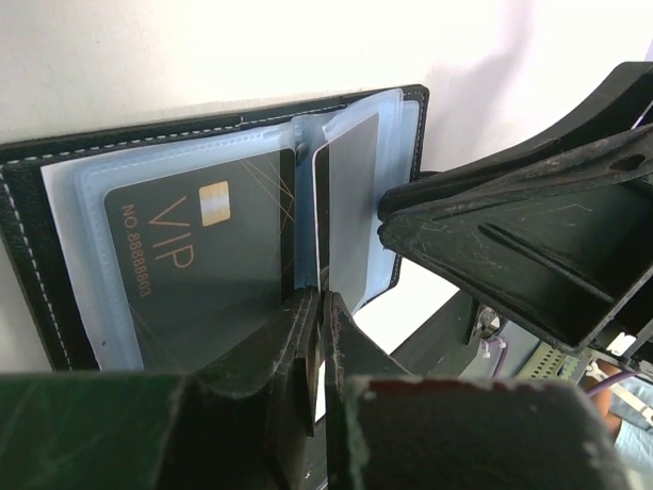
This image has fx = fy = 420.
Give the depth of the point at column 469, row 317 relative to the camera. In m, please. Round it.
approximately 0.37 meters
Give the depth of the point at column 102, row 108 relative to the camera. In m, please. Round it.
approximately 0.09 meters
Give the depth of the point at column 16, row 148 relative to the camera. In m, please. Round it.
approximately 0.08 meters
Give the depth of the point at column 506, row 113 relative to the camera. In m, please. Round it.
approximately 0.25 meters
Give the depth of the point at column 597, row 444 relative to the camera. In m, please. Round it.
approximately 0.03 meters
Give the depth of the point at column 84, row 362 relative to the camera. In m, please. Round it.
approximately 0.11 meters
